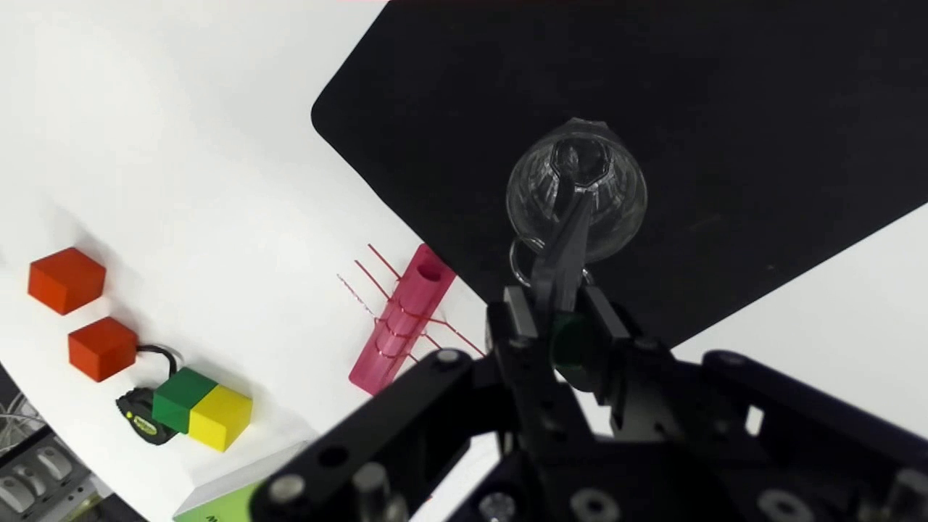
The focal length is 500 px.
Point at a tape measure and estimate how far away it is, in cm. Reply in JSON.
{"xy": [144, 420], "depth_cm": 63.5}
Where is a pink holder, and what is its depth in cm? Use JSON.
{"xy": [403, 320], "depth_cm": 47.2}
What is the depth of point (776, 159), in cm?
35.5
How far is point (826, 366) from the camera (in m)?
0.410
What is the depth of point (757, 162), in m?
0.358
